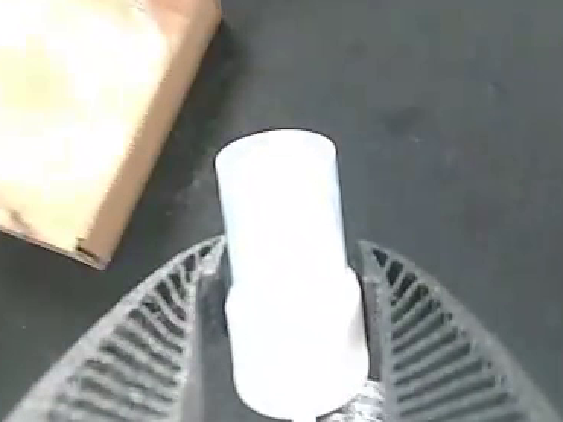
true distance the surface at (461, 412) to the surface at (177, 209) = 10.8 in.
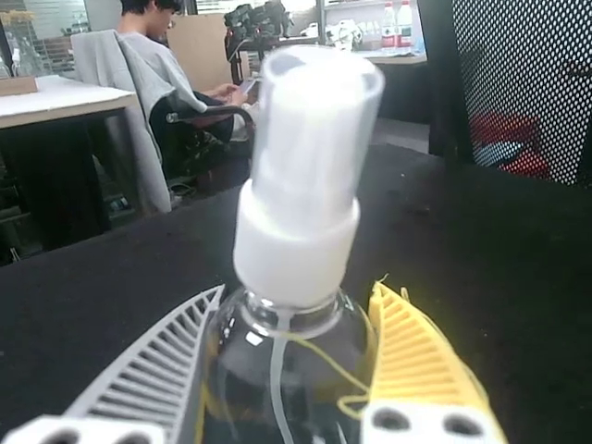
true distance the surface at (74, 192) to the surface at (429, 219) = 53.4 in.
